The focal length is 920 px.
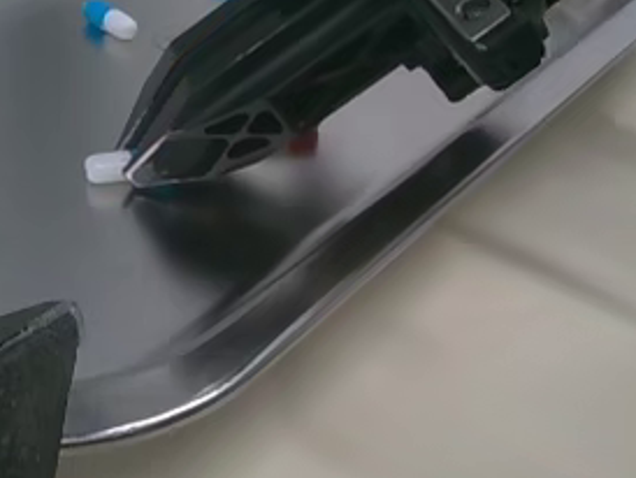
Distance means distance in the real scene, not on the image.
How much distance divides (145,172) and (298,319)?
70 mm

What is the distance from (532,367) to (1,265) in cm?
11.4

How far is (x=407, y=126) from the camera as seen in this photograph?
0.847 ft

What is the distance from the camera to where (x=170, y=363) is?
0.483ft

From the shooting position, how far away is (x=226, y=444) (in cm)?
16.6

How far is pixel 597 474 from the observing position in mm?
171

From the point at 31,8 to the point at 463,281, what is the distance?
16.7 centimetres

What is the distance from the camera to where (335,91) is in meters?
0.198

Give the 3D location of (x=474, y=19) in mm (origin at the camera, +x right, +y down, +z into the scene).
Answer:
(29, -41, 171)

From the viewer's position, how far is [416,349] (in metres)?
0.191

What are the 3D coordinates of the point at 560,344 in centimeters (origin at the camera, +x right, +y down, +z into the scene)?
(5.2, 2.3, 19.7)

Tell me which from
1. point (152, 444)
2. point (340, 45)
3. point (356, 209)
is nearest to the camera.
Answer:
point (152, 444)

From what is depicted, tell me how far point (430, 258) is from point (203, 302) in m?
0.055

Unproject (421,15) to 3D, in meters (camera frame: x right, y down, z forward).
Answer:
(0.020, -0.044, 0.178)

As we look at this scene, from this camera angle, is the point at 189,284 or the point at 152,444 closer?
the point at 152,444

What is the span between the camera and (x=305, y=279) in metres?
0.172

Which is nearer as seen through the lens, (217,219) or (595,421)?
(595,421)

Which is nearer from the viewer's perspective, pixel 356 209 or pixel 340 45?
pixel 340 45

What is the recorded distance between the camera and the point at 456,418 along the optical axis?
0.583 ft

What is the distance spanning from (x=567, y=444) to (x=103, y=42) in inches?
7.10

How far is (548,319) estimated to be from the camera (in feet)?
0.667

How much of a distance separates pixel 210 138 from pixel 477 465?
91mm

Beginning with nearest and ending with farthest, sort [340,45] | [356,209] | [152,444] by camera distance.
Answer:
[152,444], [340,45], [356,209]
